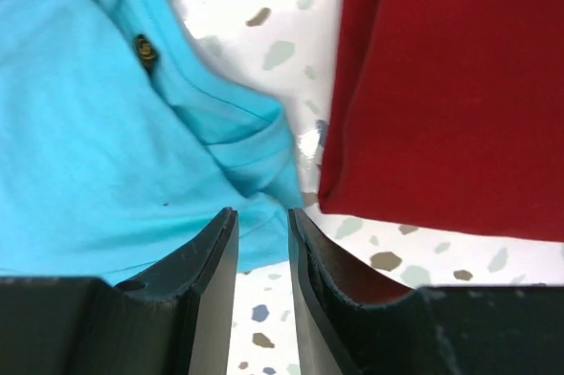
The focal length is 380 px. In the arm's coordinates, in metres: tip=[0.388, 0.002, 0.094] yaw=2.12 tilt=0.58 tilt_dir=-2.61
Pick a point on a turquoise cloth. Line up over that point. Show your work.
Turquoise cloth: at (92, 164)
Spot straight below the gripper: (261, 163)
Gap right in the image ≈ -0.104 m
Gap up in the image ≈ -0.003 m
Image right, in the arm's axes = (cos(yaw), sin(yaw)) = (cos(2.12), sin(2.12)) = (-0.522, 0.853)
Image up, in the arm's axes = (-sin(yaw), cos(yaw)) = (-0.853, -0.522)
Move = gap right × image right + gap up × image up = -0.104 × (-0.522, 0.853) + (-0.003) × (-0.853, -0.522) = (0.057, -0.087) m
New position = tip + move = (0.388, 0.002) + (0.057, -0.087) = (0.445, -0.085) m
Length of the move = √(0.057² + (-0.087)²) = 0.104 m
Lined up already (within 0.02 m)? 0.104 ≥ 0.02, so no
